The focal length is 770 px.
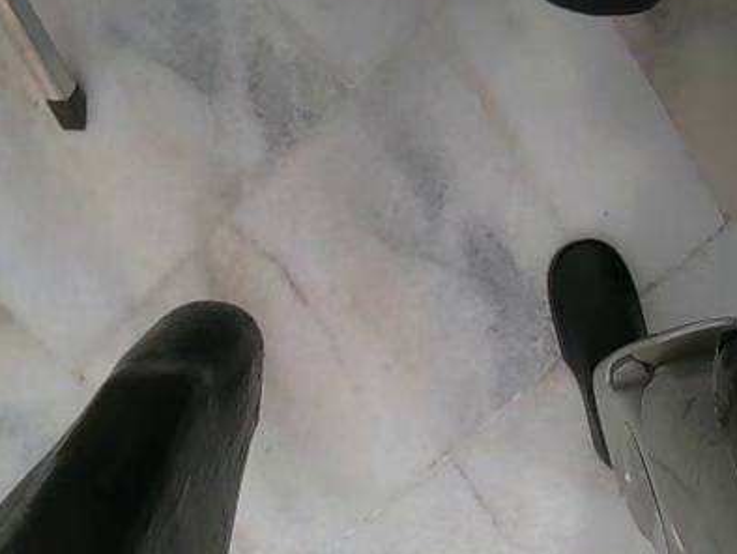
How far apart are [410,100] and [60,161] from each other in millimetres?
330

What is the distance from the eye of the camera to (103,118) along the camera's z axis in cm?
70.3

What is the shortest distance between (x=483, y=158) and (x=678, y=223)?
0.173 m

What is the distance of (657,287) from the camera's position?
62.0 cm

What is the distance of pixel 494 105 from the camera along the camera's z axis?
63.7 centimetres

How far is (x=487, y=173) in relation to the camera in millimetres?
642

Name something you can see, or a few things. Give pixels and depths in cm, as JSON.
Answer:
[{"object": "pale marble floor", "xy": [380, 251], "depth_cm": 66.4}]

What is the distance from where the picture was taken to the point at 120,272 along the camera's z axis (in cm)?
71.1

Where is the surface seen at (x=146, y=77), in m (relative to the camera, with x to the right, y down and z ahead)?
(-0.200, -0.180, 0.693)

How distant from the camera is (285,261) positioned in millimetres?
681

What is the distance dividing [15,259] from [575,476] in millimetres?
551

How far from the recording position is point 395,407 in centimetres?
67.0

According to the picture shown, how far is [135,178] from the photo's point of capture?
702 mm

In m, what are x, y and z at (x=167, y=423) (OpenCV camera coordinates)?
(-0.019, 0.014, 0.071)
